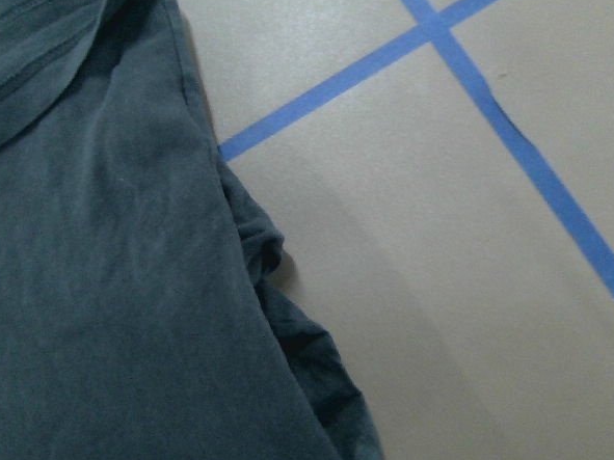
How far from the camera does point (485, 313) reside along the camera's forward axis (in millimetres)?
196

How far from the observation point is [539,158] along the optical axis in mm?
205

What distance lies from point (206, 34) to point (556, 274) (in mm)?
202

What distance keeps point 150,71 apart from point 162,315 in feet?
0.387

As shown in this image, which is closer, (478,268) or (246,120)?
(478,268)

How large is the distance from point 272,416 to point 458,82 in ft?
0.543

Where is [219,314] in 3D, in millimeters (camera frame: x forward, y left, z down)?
(201, 37, 35)

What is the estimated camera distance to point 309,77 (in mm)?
234

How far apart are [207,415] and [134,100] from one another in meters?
0.148

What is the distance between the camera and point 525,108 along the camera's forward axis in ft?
0.693

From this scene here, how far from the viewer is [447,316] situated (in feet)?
0.652

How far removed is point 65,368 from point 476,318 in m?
0.181

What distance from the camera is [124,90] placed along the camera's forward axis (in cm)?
23.2

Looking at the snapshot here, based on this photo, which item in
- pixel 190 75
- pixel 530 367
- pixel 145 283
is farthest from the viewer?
pixel 190 75

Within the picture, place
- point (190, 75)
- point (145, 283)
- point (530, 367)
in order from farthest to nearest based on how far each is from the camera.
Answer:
1. point (190, 75)
2. point (145, 283)
3. point (530, 367)

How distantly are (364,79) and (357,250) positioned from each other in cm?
8.2

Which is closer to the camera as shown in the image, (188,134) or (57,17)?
(188,134)

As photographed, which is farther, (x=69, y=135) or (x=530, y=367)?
(x=69, y=135)

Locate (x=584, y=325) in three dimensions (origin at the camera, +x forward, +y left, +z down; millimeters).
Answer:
(189, -109, 38)

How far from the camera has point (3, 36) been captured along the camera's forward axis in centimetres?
24.4

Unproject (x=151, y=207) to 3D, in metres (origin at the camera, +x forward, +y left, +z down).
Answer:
(0.221, 0.071, -0.010)

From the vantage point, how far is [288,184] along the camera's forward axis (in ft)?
0.733

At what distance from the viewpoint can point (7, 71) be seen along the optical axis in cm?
24.2
